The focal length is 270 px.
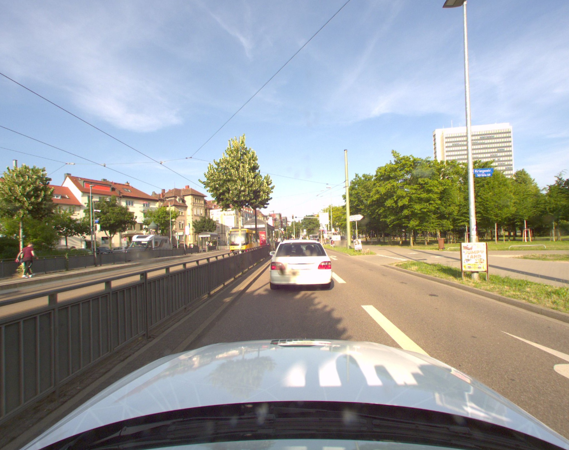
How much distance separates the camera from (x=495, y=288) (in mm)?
6721

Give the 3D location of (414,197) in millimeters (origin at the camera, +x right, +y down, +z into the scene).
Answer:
(12406, -2591, 25668)

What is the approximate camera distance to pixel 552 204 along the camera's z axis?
2717 cm

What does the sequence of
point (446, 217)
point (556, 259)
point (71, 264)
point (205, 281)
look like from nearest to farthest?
point (205, 281)
point (556, 259)
point (71, 264)
point (446, 217)

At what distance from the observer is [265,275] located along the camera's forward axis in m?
11.2

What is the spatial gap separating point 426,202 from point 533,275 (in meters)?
22.2

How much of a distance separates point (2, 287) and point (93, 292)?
1160cm

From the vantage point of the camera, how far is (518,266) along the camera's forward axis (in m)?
10.0

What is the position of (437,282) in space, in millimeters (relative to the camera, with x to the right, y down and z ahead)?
(4761, 1784, 8256)

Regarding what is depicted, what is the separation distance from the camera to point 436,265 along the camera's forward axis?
11.3 m

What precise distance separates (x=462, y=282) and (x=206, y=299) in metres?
7.15

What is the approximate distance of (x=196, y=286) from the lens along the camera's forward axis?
5.80 m

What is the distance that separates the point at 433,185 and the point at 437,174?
49.7 inches

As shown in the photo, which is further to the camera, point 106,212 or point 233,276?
point 106,212

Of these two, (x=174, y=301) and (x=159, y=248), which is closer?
(x=174, y=301)

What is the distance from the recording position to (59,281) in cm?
1275

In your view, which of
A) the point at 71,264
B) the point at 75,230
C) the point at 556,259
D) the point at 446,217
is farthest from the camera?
the point at 75,230

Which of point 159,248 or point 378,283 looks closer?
point 378,283

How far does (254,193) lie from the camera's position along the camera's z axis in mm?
13090

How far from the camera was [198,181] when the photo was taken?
1274 centimetres

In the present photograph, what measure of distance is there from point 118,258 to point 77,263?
4016mm

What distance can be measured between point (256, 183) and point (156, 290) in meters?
9.06

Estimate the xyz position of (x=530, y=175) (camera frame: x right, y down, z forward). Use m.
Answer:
(47.38, -9.36, 51.77)
